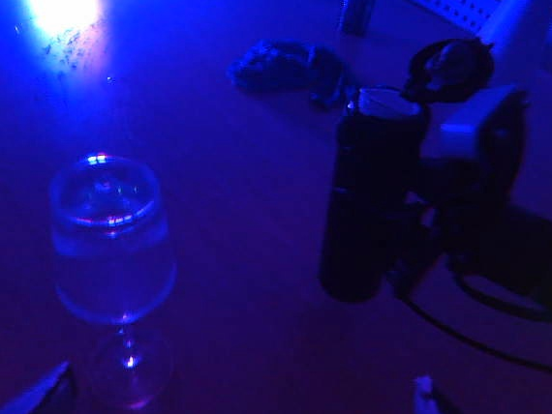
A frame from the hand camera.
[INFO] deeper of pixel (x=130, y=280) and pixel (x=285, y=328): pixel (x=285, y=328)
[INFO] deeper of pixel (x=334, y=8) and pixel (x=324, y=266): pixel (x=334, y=8)
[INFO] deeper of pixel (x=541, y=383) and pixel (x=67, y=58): pixel (x=67, y=58)
